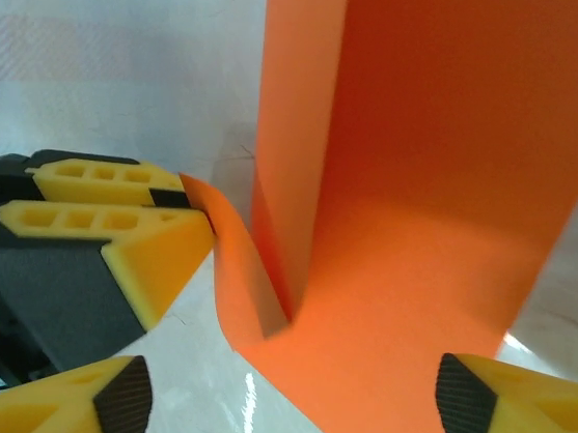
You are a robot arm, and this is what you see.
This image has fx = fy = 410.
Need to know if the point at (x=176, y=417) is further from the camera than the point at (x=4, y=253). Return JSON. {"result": true}
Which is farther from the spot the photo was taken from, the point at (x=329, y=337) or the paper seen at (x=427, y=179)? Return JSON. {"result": "point at (x=329, y=337)"}
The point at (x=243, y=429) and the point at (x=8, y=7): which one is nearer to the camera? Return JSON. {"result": "point at (x=243, y=429)"}
